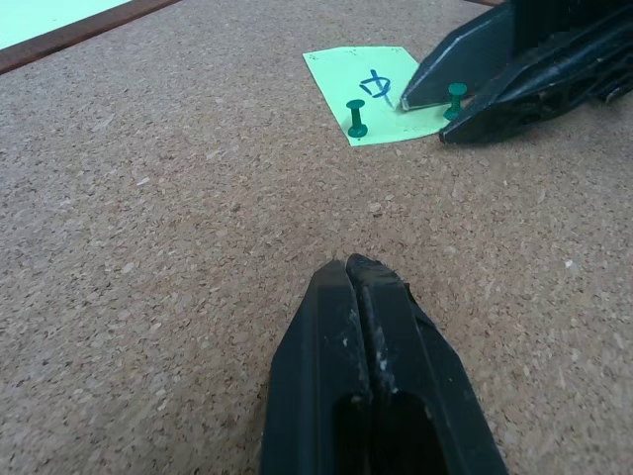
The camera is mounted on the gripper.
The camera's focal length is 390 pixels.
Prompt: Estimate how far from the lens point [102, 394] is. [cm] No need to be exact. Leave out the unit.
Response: 9

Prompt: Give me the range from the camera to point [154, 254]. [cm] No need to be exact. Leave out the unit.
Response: 11

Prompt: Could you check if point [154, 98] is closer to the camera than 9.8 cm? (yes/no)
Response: No.

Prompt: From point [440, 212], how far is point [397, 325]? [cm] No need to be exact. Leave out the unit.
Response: 7

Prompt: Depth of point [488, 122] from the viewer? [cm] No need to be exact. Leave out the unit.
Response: 14

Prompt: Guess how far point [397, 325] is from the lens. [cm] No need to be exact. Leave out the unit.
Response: 7

